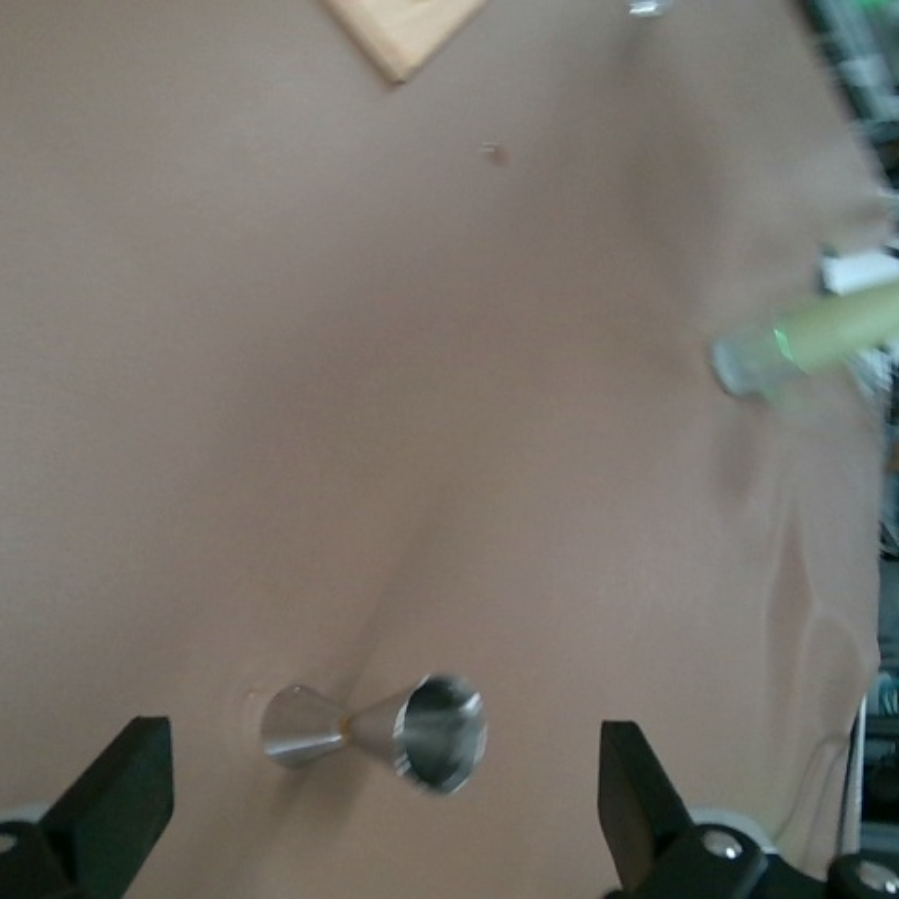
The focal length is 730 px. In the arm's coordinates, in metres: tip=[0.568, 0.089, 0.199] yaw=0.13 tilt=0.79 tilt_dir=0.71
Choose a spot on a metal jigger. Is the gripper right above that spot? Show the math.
Metal jigger: at (431, 744)
Spot straight below the gripper: (105, 717)
Error right in the picture ≈ 0.117 m
Error up in the picture ≈ -0.013 m
Picture right, in the arm's axes = (cos(yaw), sin(yaw)) = (cos(0.13), sin(0.13)) = (0.992, 0.130)
Picture up, in the arm's axes = (-sin(yaw), cos(yaw)) = (-0.130, 0.992)
Move = error right · picture right + error up · picture up = 0.117 · (0.992, 0.130) + (-0.013) · (-0.130, 0.992) = (0.118, 0.002) m
Target = tip + move = (0.568, 0.089) + (0.118, 0.002) = (0.686, 0.091) m
Distance to move = √(0.118² + 0.002²) = 0.118 m
Lined up (within 0.02 m)? 0.118 ≥ 0.02, so no
